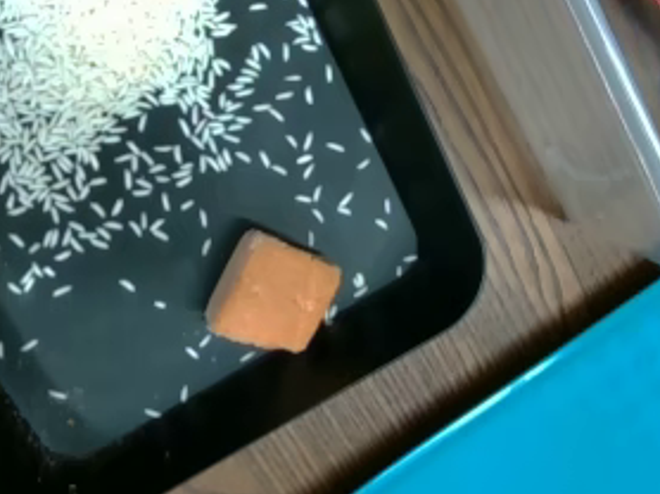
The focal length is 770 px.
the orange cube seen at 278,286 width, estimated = 1.6 in
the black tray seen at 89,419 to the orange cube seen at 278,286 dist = 3.6 in
